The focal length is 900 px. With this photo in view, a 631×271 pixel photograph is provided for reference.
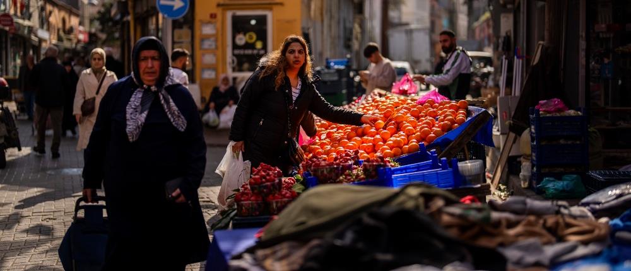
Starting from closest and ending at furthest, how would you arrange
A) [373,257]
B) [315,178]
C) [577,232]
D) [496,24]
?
[373,257], [577,232], [315,178], [496,24]

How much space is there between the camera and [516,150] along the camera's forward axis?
1061cm

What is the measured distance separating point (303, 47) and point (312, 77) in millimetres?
410

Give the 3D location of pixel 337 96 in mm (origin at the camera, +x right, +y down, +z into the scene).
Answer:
(547, -991, 22547)

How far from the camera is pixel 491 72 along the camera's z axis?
30.3 meters

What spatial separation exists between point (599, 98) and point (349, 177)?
623 cm

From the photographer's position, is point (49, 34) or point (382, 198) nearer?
point (382, 198)

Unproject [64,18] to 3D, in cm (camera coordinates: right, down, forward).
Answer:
(-1726, -805, 6172)

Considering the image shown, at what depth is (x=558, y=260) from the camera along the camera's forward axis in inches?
146

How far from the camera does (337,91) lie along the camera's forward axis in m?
22.5

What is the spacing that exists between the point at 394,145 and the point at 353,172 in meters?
1.40

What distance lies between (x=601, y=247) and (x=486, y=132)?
3.94 metres

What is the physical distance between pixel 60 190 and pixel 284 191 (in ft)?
21.4

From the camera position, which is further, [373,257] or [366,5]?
[366,5]

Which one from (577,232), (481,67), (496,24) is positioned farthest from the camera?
(481,67)

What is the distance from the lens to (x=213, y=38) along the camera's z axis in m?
21.2

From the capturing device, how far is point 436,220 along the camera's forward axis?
3.76 metres

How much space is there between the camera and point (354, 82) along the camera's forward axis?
993 inches

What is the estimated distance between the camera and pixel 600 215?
15.8 feet

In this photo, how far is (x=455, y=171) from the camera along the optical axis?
19.1ft

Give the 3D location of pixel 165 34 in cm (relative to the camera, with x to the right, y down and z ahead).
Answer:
(-367, -246, 2194)

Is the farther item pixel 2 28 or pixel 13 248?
pixel 2 28

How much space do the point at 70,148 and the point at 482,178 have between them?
466 inches
